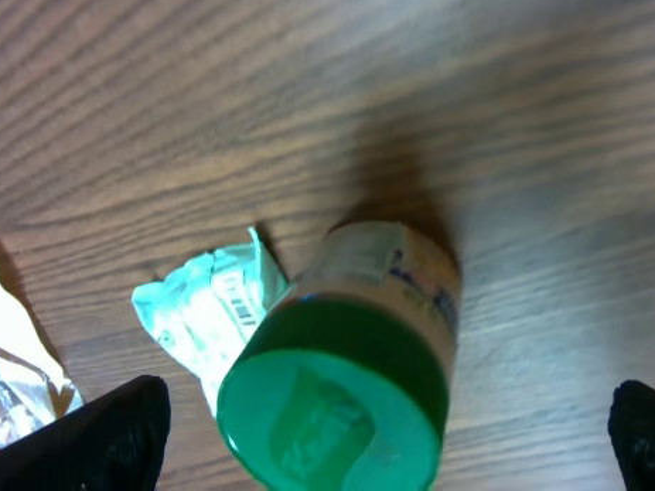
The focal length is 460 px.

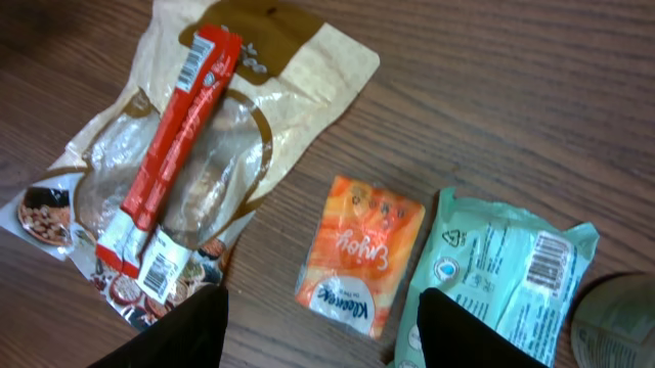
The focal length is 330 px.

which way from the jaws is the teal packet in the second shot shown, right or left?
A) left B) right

B

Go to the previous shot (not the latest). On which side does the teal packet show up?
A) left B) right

A

